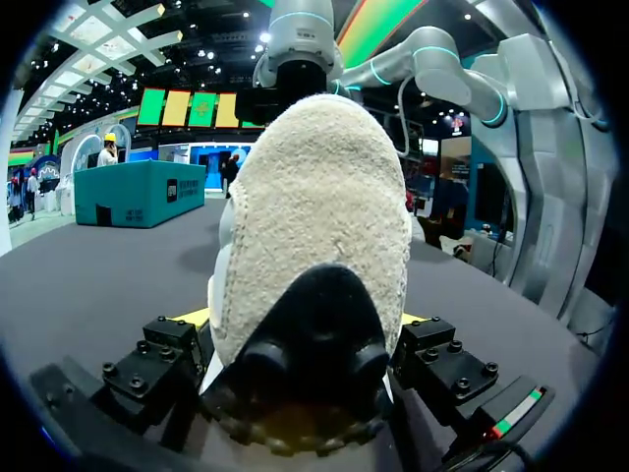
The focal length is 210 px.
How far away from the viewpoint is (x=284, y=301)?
5.7 centimetres

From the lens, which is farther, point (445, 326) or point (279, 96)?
point (279, 96)

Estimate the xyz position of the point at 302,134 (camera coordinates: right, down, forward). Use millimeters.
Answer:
(-2, -36, 69)

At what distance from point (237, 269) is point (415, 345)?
7.1cm

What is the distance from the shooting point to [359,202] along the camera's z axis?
66mm

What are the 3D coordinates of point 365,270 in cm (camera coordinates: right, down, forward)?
(1.8, 1.1, 6.3)

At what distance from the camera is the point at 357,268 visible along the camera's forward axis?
6.2 cm

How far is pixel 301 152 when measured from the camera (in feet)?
0.225

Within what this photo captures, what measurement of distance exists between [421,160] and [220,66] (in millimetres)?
5246

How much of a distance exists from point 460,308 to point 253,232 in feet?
0.727

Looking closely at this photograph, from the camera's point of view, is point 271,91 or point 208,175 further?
point 208,175

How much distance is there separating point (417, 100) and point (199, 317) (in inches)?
235.06

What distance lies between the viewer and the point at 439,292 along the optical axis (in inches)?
8.04

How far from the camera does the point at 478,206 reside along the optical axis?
97.1 cm

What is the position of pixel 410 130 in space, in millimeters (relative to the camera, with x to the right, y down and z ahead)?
(1365, -1402, 2280)

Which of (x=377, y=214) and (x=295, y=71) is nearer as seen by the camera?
(x=377, y=214)

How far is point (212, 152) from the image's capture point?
4.424 m

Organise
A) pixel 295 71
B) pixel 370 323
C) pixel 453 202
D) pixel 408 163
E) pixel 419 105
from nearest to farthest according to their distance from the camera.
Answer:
pixel 370 323 < pixel 295 71 < pixel 408 163 < pixel 453 202 < pixel 419 105

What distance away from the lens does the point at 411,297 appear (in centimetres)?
19.3

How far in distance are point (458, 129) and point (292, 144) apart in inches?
205.81

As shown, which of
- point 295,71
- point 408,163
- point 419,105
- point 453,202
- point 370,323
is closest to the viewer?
point 370,323

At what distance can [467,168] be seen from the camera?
3.209 meters
